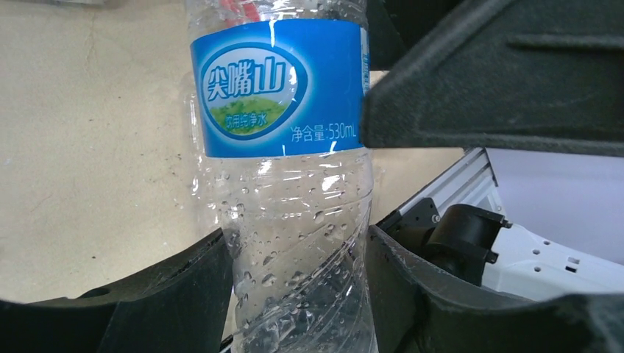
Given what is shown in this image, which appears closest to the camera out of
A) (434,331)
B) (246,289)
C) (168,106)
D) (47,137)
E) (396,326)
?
(434,331)

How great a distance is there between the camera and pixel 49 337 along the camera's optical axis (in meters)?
0.05

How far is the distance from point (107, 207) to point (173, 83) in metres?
0.14

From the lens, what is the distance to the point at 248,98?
9.1cm

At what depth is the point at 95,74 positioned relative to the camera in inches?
11.49

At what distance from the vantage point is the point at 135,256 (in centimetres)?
29.5

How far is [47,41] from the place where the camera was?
275 mm

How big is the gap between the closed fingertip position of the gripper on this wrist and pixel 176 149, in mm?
228

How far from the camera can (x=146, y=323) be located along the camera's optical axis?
0.07m

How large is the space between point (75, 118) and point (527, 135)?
339mm

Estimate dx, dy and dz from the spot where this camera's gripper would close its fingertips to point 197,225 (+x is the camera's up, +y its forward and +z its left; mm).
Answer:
(-23, 179, 116)

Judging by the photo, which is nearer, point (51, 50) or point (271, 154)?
point (271, 154)

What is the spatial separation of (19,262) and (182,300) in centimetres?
26.4

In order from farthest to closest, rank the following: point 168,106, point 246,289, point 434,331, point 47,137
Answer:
point 168,106 → point 47,137 → point 246,289 → point 434,331

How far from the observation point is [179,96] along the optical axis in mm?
331

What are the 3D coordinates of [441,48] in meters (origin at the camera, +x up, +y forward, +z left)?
(0.026, 0.063, -0.025)

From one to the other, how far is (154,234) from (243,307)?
0.23m

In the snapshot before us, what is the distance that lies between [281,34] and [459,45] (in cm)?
4.7

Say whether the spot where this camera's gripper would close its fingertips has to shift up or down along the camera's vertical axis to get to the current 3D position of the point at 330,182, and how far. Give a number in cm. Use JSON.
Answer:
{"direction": "up", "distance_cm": 2.3}

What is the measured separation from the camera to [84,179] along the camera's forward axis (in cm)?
28.0

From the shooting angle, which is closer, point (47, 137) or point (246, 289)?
point (246, 289)

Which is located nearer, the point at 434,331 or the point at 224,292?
the point at 434,331

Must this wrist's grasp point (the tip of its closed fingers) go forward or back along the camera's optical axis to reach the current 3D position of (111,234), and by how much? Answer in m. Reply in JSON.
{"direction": "forward", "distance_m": 0.138}

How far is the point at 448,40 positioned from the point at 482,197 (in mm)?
614

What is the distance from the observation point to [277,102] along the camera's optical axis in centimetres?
9.1

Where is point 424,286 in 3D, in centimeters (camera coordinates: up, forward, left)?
(-2.7, 7.8, -2.7)

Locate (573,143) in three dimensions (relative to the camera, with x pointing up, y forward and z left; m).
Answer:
(0.008, 0.072, -0.059)
